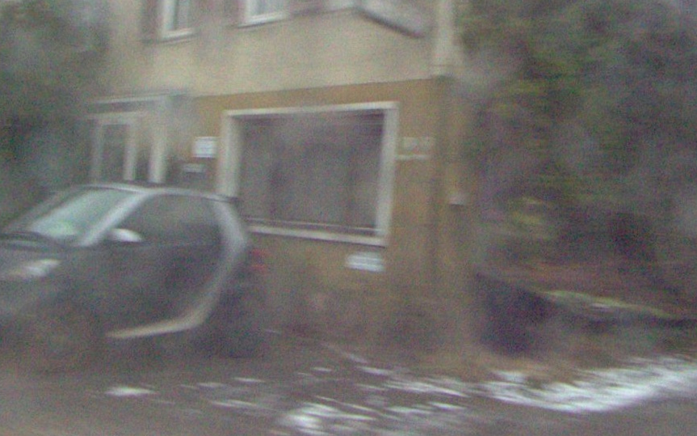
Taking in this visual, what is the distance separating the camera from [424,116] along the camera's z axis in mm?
8903

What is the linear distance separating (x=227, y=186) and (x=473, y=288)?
4.05 metres

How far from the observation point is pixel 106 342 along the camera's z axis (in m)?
6.64

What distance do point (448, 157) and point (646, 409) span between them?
3.26m

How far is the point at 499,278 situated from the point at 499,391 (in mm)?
2116

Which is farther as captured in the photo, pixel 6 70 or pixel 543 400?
pixel 6 70

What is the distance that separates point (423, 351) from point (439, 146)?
2.14m

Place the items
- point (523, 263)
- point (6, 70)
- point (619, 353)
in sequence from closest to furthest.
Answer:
point (619, 353)
point (523, 263)
point (6, 70)

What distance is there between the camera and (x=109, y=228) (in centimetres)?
664

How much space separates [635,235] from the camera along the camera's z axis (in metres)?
11.1

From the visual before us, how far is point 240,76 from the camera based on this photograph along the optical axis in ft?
37.2

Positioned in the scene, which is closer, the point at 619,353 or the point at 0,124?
the point at 619,353

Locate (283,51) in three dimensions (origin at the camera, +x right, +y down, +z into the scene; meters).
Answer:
(-0.86, -2.13, 10.76)

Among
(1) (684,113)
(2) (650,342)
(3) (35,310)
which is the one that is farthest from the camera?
(1) (684,113)

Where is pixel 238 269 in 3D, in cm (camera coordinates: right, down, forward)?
(-104, 48, 762)

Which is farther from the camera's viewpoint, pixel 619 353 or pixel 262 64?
pixel 262 64

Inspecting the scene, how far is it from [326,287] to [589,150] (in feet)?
12.1

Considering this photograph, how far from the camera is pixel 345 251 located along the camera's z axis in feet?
31.5

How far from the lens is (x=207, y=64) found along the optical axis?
11.9m

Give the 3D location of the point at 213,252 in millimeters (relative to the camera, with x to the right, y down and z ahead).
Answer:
(-1235, 314, 7411)

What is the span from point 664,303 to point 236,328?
19.3ft

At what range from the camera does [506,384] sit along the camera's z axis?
7.32 metres

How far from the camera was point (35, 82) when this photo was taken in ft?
40.1
